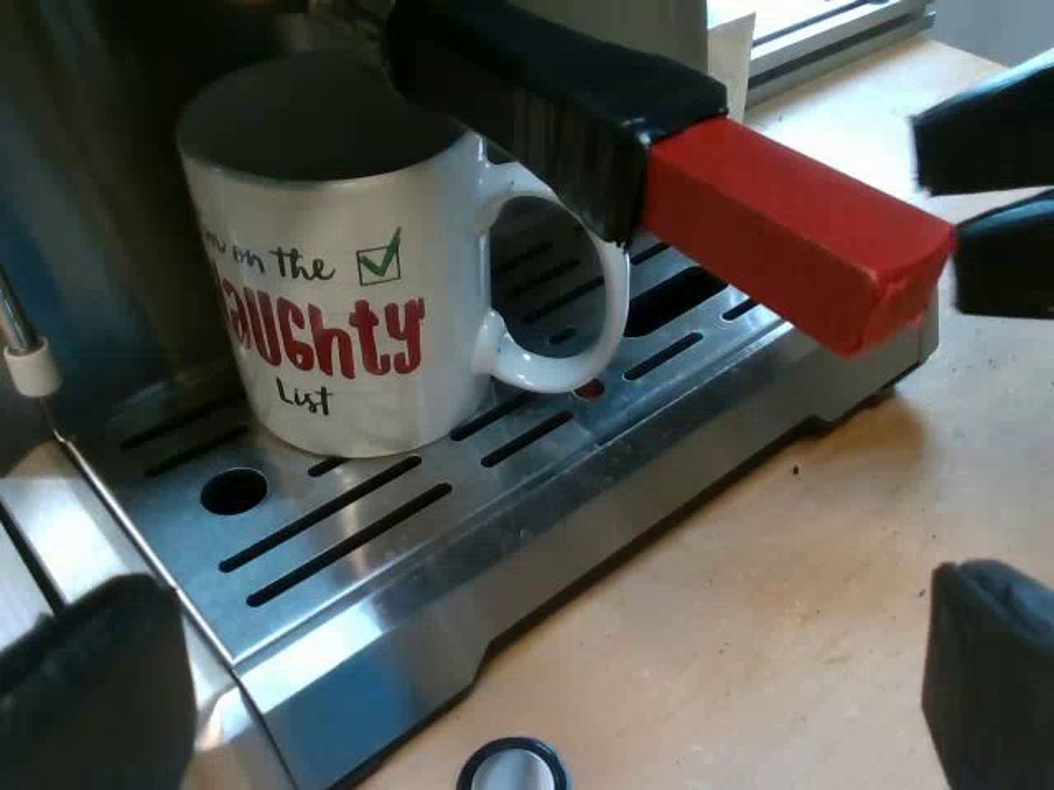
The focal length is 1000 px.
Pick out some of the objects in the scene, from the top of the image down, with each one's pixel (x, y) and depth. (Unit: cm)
white mug: [345, 223], 24.7 cm
silver espresso machine: [333, 608], 26.6 cm

